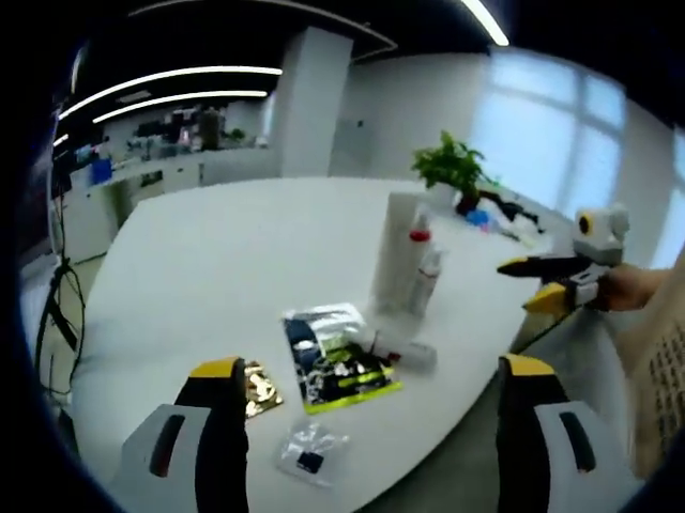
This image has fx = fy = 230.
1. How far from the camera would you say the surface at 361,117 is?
2833 millimetres.
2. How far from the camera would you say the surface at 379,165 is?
2875 millimetres.
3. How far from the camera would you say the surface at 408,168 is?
2599 millimetres.
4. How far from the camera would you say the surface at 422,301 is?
342 millimetres.
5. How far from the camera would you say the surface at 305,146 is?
2543 millimetres.
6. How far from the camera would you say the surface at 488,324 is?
366 millimetres.
